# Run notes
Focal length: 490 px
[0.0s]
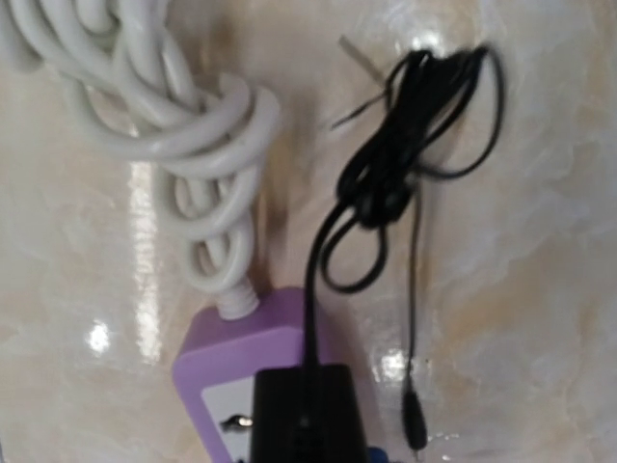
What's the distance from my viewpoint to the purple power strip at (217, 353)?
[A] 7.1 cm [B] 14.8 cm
[B]

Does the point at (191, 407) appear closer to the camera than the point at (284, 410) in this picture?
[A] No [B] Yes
[A]

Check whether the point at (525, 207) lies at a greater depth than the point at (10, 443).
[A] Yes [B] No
[B]

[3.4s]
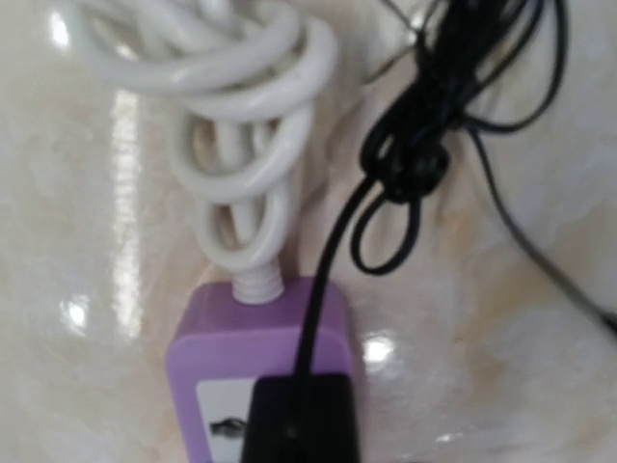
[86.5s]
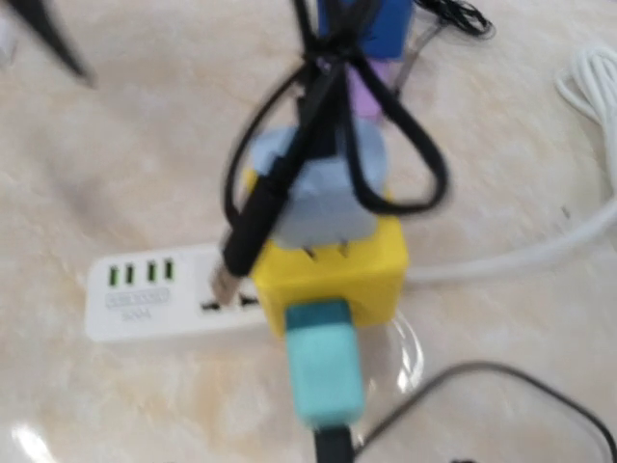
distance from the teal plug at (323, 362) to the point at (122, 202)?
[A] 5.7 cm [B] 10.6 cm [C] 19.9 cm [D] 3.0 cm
[C]

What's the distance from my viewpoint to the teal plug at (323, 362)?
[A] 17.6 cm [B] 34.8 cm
[A]

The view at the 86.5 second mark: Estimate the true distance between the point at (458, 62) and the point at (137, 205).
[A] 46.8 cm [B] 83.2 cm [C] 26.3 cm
[C]

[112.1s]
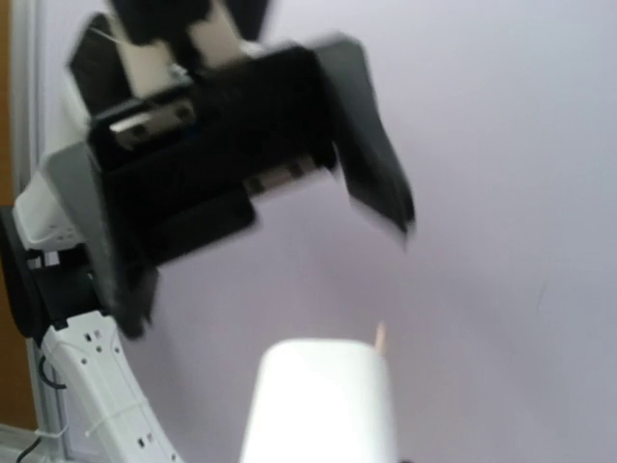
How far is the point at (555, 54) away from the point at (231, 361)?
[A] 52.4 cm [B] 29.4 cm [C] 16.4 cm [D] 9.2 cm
[A]

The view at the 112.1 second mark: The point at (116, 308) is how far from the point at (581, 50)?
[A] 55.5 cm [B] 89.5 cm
[A]

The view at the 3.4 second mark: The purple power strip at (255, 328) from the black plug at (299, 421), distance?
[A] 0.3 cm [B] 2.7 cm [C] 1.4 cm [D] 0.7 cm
[B]

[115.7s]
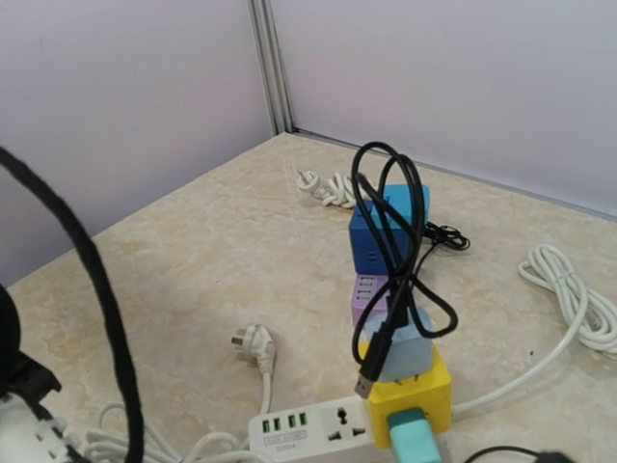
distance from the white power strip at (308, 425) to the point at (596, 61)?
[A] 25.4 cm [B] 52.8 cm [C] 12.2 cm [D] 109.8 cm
[B]

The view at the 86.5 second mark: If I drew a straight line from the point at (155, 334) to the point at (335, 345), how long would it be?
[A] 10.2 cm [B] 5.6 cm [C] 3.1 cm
[A]

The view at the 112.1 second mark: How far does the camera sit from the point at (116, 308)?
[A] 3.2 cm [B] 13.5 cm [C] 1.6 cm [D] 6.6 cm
[B]

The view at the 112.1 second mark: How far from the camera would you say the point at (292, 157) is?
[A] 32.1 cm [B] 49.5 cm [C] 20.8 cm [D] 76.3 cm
[C]

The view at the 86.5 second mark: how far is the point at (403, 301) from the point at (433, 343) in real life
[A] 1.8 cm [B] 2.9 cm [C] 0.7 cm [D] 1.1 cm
[B]

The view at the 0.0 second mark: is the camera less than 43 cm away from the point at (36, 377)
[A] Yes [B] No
[A]

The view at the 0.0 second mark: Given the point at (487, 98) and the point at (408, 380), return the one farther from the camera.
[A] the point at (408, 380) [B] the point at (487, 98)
[A]

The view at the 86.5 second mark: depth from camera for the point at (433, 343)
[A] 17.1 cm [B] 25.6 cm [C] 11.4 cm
[B]

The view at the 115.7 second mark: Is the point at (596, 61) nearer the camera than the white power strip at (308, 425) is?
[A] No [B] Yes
[A]

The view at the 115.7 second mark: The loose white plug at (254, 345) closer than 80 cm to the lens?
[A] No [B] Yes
[B]

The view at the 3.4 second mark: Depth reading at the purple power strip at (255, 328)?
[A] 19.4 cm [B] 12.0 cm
[B]

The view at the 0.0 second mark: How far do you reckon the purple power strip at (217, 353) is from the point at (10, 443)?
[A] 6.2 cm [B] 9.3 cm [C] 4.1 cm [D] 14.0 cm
[D]

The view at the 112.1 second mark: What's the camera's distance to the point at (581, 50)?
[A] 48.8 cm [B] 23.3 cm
[A]

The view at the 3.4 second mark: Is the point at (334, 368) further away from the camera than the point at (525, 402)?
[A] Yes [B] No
[B]

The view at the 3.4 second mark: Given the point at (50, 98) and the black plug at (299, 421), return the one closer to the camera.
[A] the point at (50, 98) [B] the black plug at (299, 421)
[B]

